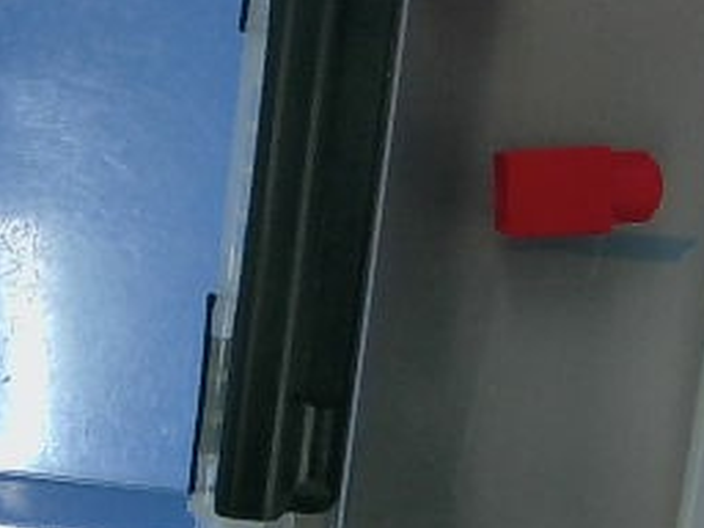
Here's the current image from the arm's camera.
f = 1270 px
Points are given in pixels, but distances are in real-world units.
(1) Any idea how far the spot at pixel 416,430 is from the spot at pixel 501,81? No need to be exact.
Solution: ~14 centimeters
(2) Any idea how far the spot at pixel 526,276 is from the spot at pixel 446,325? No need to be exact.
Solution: ~4 centimeters
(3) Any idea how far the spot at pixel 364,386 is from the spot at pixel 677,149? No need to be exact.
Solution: ~15 centimeters
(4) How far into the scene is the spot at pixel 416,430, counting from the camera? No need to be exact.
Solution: About 50 centimeters from the camera.
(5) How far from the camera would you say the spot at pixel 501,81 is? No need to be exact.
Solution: Maybe 49 centimeters.
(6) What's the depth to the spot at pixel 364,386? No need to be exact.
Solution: About 49 centimeters from the camera.
